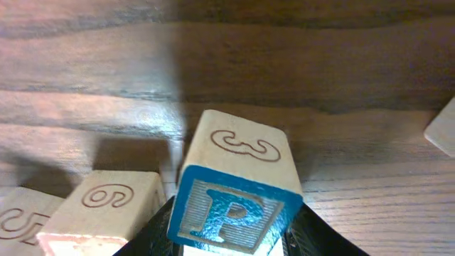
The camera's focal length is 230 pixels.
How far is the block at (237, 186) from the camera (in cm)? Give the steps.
True size: about 3.2 cm
Edge pixels: (181, 173), (302, 202)
Size in pixels = sqrt((302 - 181)^2 + (202 - 173)^2) = 124 px
Distance = focal length * true size / size in pixels = 230 * 3.2 / 124 = 5.9 cm
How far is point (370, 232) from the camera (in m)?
0.101
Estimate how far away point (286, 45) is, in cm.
6.7
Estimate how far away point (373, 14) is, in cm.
6.2
